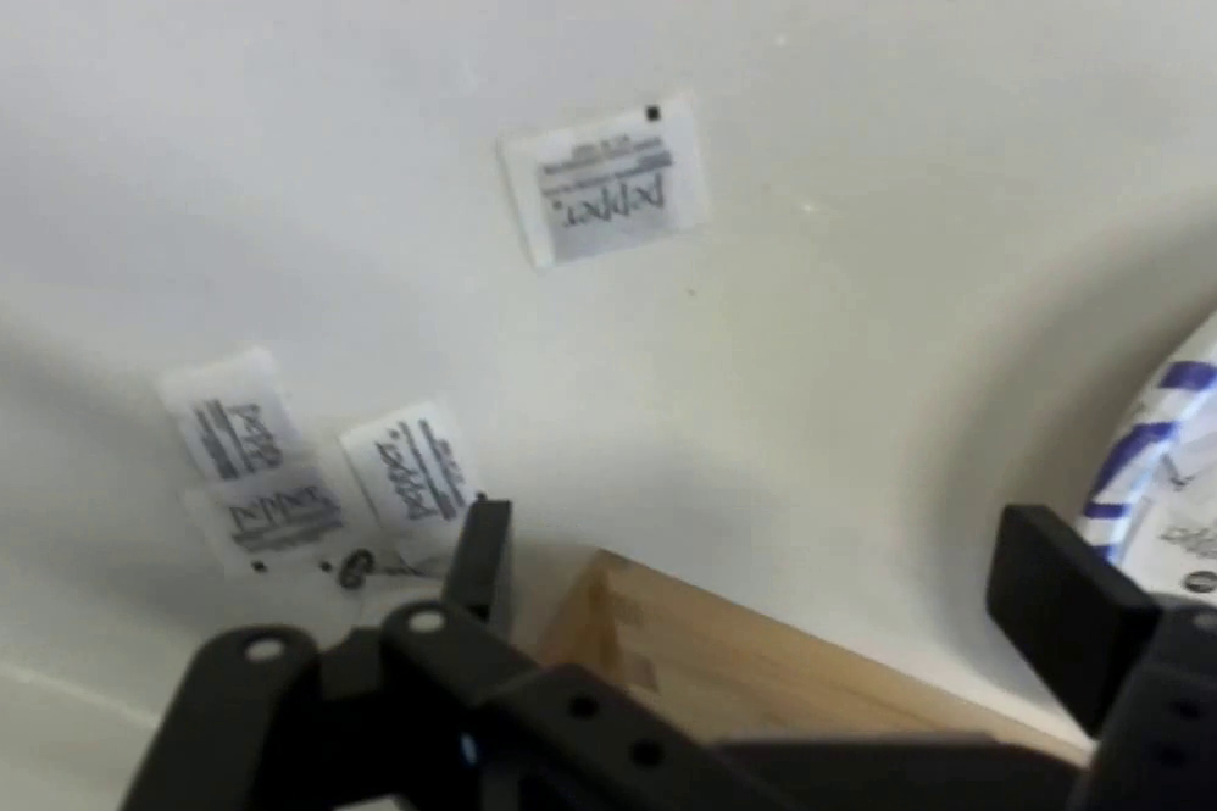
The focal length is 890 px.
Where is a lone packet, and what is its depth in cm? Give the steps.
Position in the image: (607, 182)
Edge pixels: (514, 209), (703, 157)
Size in pixels = sqrt((703 - 514)^2 + (209 - 157)^2) = 196 px
True size: about 4.0 cm
Depth = focal length * true size / size in pixels = 890 * 4.0 / 196 = 18.2 cm
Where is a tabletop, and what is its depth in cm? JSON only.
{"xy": [868, 305], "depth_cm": 20.1}
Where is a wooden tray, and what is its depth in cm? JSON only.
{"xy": [760, 654], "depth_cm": 22.1}
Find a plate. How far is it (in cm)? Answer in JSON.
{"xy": [1167, 407], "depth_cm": 17.9}
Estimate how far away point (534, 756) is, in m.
0.088
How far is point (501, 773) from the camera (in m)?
0.095
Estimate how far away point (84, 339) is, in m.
0.188
